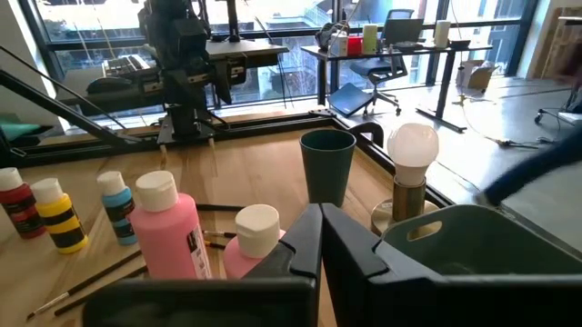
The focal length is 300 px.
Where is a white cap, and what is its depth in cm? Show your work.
Pixel: (257, 217)
Edge pixels: (257, 204), (257, 257)
Size in pixels = 257 − 204 = 53 px
Actual size ≈ 3.2 cm
Distance = focal length × actual size ÷ size in pixels = 300 × 3.2 ÷ 53 = 18.1 cm
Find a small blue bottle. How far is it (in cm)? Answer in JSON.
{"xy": [118, 200], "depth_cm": 36.5}
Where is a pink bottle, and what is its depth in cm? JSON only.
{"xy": [165, 218], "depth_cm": 22.2}
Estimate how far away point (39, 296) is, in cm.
32.5
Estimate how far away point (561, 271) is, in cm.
26.1
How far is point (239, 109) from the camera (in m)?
3.551
